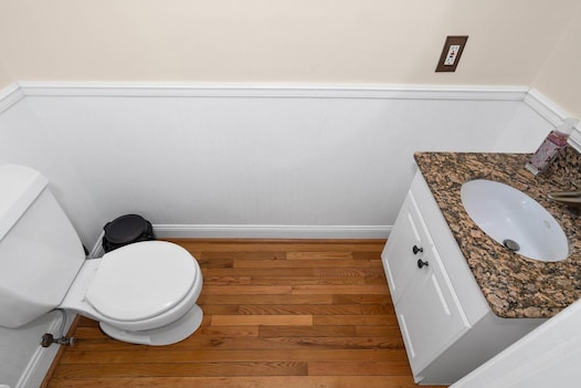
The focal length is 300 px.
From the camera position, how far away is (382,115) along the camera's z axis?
1379 mm

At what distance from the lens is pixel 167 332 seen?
138 centimetres

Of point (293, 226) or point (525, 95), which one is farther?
point (293, 226)

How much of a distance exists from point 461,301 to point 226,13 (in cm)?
126

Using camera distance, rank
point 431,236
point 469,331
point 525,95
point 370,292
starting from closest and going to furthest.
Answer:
point 469,331 < point 431,236 < point 525,95 < point 370,292

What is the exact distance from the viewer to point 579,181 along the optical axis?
99 cm

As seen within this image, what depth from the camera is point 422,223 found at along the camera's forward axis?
1177 millimetres

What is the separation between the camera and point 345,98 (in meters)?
1.32

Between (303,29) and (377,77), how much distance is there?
36 cm

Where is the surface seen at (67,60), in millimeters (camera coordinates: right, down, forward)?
(-879, -525, 1206)

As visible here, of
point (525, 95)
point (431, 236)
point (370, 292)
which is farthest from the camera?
point (370, 292)

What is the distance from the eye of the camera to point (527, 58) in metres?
1.24

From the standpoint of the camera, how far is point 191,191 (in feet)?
5.39

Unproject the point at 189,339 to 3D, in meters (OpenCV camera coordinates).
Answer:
(-0.49, 0.71, 1.42)

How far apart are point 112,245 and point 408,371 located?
61.9 inches

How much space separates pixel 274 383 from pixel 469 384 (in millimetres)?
999

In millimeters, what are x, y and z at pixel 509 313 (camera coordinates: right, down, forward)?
(538, 294, 724)

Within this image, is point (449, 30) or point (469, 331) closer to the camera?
point (469, 331)

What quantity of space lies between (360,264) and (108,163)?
1464 millimetres

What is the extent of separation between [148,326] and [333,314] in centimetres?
87

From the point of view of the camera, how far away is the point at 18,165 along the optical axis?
112 centimetres

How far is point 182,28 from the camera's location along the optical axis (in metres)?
1.15

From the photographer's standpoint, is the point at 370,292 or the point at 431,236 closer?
the point at 431,236
